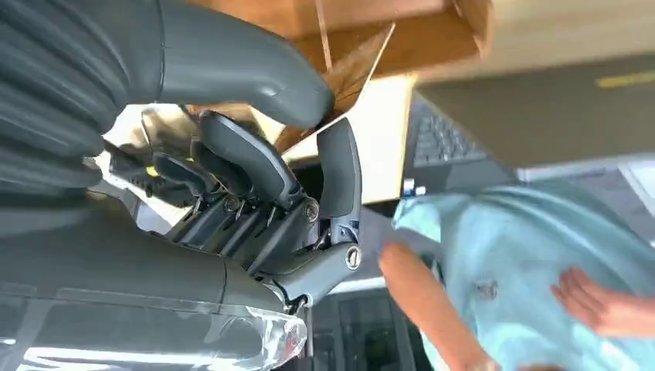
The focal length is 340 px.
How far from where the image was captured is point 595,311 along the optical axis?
473 millimetres

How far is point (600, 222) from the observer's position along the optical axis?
596mm

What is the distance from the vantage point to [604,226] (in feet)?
1.934

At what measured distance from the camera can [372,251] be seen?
2867 mm

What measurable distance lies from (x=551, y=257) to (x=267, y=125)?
1.754 feet

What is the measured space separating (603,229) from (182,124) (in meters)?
0.710

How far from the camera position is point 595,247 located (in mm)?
569

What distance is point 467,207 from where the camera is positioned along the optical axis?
2.277 feet

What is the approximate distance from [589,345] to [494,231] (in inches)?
8.95

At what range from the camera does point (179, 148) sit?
1.263 feet

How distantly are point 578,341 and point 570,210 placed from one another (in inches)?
9.18

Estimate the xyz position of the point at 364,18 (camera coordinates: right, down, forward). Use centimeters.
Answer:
(3.3, -15.8, 30.8)

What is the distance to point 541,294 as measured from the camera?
56.1 centimetres

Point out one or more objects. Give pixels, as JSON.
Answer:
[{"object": "pale card", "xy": [357, 86]}]

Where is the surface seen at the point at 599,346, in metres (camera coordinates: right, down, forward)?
(0.400, 0.234, 0.489)
